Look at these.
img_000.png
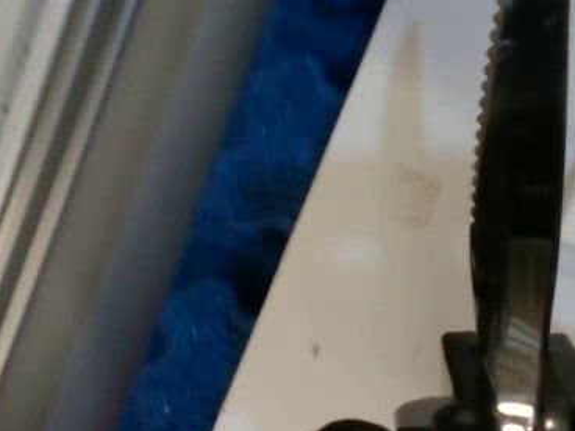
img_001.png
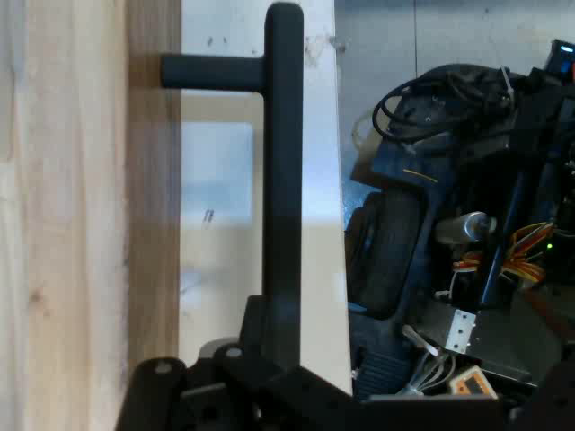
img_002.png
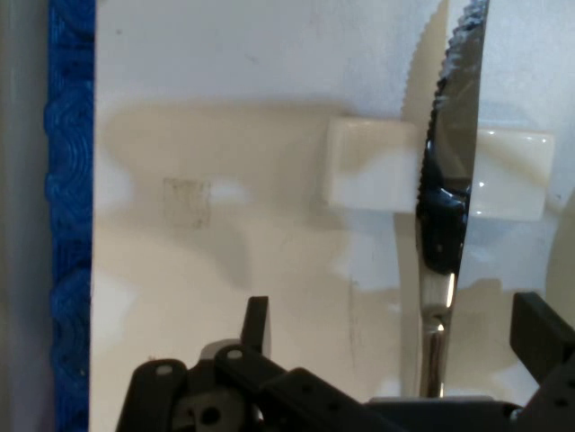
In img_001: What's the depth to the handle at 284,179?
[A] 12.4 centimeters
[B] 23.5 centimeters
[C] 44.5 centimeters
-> B
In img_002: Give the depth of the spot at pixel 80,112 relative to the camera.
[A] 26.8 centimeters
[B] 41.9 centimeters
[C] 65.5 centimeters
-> B
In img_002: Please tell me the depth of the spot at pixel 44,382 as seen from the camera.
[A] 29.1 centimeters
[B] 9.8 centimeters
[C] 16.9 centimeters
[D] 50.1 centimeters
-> D
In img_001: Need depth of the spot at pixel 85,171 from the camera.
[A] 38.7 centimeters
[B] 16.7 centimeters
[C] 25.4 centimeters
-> B
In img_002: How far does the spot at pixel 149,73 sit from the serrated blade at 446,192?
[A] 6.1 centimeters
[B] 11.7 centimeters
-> B
